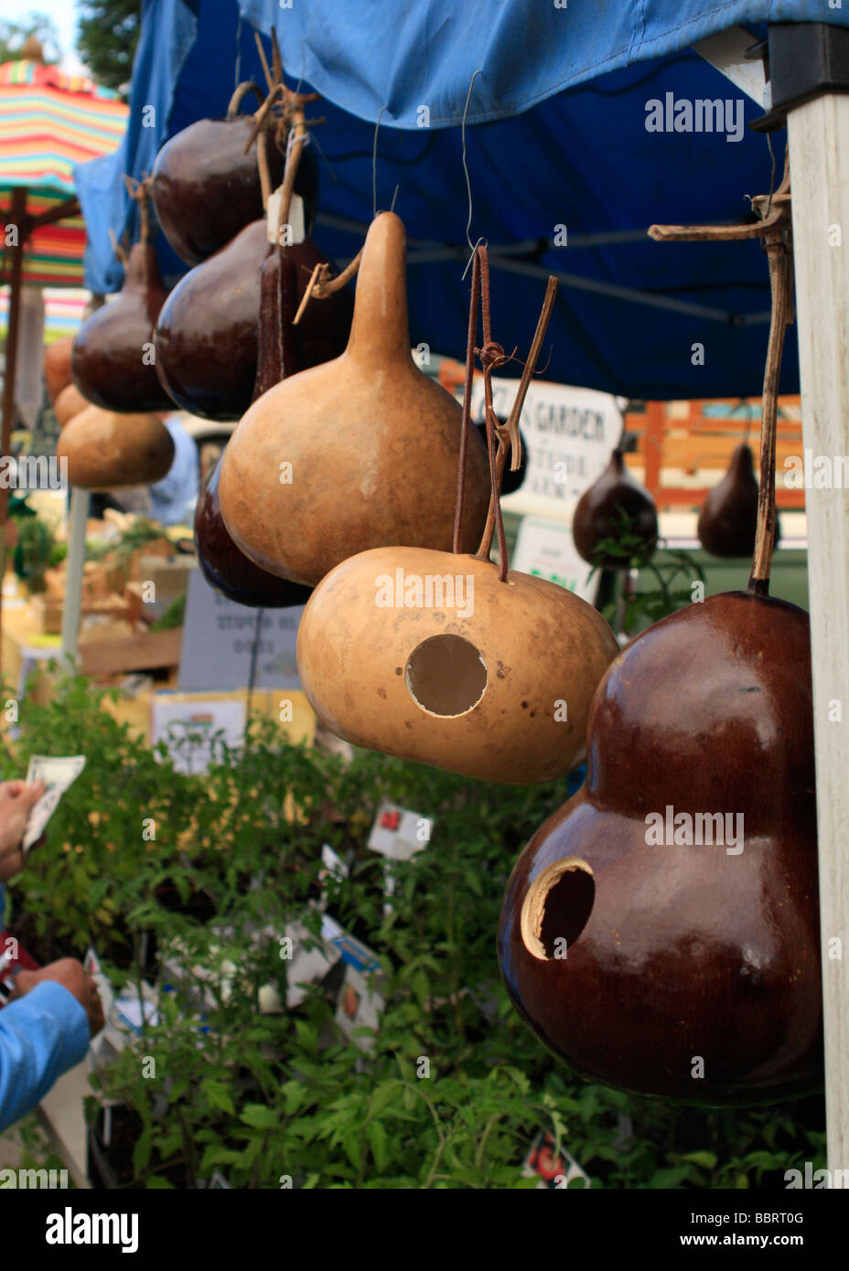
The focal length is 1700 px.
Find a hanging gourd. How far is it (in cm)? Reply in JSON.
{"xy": [689, 848], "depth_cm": 97.9}
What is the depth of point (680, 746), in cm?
98.5
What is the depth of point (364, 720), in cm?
108.4
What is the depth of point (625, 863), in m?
0.995
